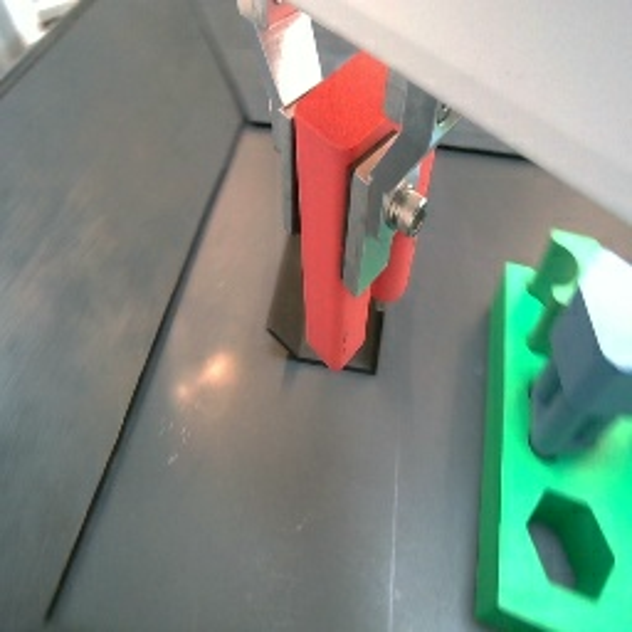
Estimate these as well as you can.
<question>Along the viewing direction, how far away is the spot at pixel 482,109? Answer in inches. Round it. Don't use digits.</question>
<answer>three inches</answer>
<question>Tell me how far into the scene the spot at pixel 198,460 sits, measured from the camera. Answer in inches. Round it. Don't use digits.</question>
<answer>fourteen inches</answer>
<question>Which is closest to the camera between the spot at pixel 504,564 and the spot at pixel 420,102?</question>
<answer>the spot at pixel 420,102</answer>
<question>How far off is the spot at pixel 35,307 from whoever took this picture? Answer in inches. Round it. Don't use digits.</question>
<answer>thirteen inches</answer>
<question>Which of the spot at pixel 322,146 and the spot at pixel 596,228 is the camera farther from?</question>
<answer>the spot at pixel 596,228</answer>
